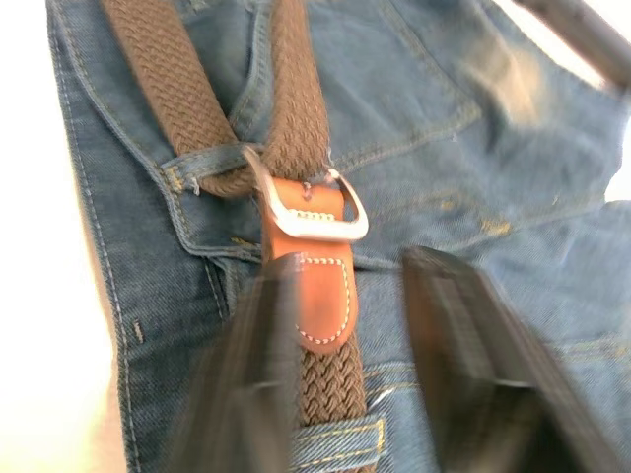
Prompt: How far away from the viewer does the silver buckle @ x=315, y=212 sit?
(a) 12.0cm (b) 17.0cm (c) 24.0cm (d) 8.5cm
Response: a

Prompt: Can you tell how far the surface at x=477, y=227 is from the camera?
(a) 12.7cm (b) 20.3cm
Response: b

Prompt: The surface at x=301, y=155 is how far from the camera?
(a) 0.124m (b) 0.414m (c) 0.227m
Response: a

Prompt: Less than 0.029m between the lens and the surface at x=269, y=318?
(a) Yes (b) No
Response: b

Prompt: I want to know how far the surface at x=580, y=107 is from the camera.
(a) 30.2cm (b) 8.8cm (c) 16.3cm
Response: a

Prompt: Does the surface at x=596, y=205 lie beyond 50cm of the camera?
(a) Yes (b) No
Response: b

